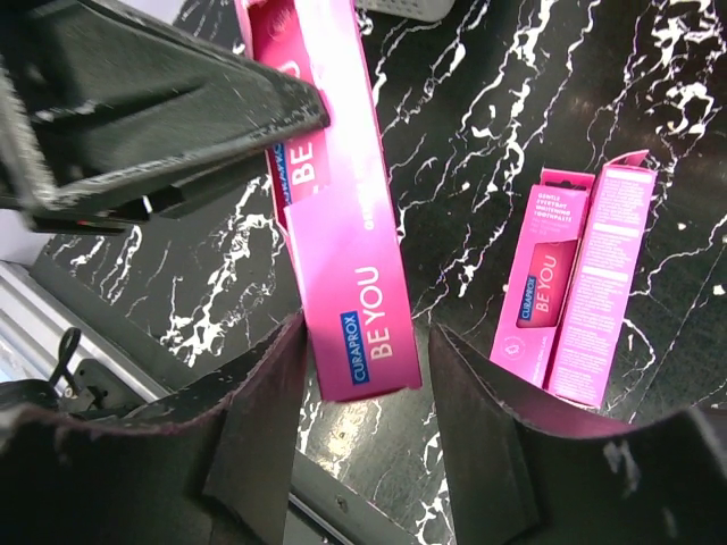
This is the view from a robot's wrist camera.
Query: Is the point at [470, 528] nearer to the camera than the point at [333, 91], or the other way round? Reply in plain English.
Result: When the point at [333, 91] and the point at [470, 528] are compared by distance to the camera, the closer is the point at [470, 528].
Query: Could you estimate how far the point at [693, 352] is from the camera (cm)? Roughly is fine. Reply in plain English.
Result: In this image, the depth of the point at [693, 352] is roughly 29 centimeters.
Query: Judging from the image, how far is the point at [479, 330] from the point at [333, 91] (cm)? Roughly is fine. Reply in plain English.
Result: The actual distance between the point at [479, 330] and the point at [333, 91] is close to 24 centimeters.
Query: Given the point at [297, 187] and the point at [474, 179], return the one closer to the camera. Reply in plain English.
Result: Of the point at [297, 187] and the point at [474, 179], the lower depth value goes to the point at [297, 187].
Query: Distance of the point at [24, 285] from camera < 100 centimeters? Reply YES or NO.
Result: YES.
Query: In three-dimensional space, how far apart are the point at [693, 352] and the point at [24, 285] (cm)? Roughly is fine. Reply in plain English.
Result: The distance separating the point at [693, 352] and the point at [24, 285] is roughly 65 centimeters.
